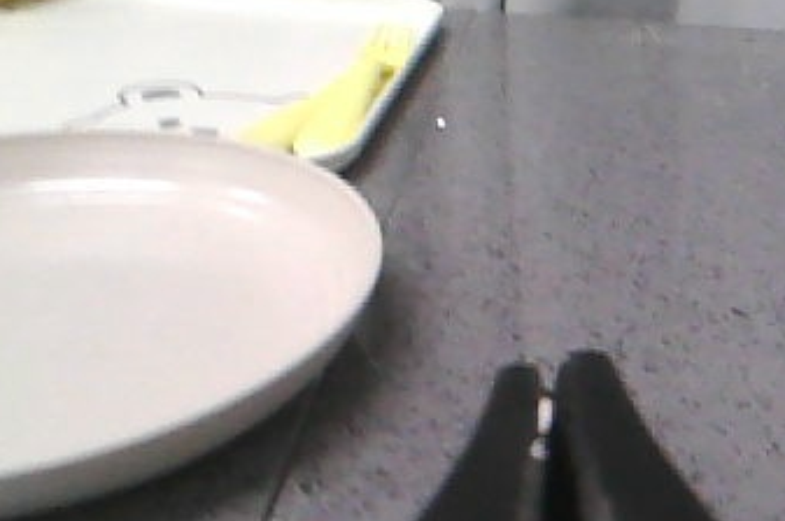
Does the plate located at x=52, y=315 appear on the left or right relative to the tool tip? left
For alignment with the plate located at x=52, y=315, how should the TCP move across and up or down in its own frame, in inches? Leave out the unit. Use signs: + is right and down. (-5.8, 3.9)
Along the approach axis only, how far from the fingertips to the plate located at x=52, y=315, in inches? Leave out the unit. 7.9
